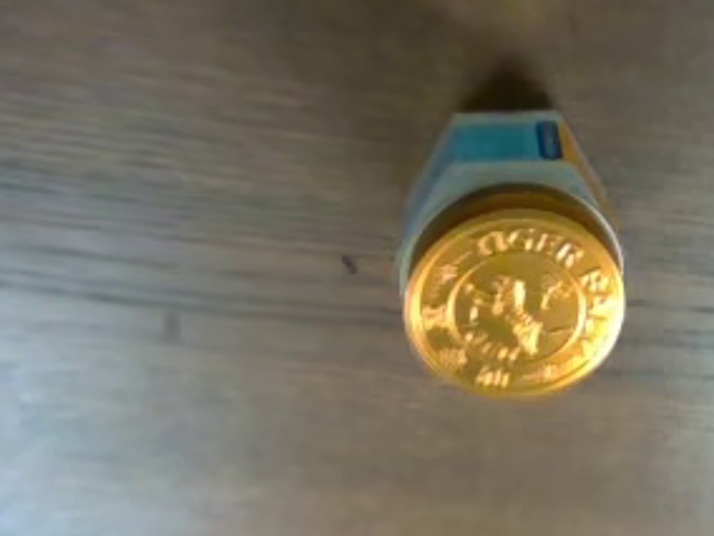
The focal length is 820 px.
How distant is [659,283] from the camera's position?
0.19m

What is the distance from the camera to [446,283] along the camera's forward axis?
0.14 metres

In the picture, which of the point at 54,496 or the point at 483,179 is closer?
the point at 483,179

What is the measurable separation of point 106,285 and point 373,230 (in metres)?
0.07

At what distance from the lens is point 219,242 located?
202mm

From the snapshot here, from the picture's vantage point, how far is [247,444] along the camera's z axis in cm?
23.2

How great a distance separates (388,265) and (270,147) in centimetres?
3.8

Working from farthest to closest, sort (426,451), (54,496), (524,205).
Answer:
(54,496)
(426,451)
(524,205)

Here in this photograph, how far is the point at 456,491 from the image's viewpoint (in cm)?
23.2

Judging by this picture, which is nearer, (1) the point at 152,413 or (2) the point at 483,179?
(2) the point at 483,179

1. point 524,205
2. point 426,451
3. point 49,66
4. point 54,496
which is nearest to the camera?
point 524,205

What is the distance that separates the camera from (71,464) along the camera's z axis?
0.800 ft

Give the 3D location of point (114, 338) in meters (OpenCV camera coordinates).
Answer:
(-0.060, 0.018, 0.219)

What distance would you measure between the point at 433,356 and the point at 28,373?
0.13 metres

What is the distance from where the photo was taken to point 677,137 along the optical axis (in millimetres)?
172

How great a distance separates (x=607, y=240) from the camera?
0.443 feet

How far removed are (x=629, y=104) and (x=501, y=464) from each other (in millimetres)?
107

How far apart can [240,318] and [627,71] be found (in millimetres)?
110

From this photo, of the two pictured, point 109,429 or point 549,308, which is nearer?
point 549,308

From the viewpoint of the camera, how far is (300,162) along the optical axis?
0.19m

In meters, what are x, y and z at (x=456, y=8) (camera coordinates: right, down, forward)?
(0.020, -0.052, 0.167)

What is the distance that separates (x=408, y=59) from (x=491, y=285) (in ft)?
0.20

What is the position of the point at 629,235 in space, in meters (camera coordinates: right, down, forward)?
(0.064, -0.008, 0.185)
